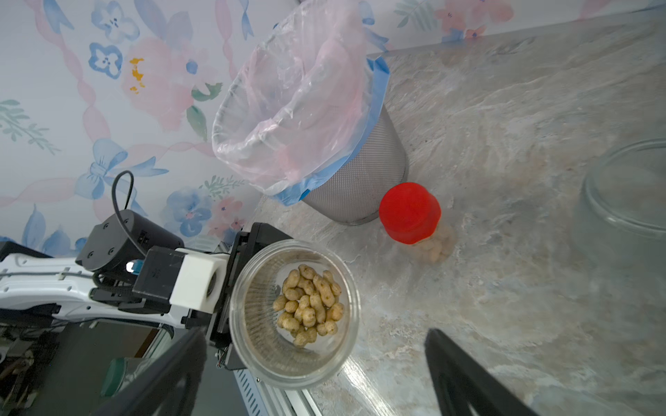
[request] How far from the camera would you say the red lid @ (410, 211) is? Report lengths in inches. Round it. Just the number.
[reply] 11
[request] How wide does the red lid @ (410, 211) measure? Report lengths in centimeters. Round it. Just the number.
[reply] 7
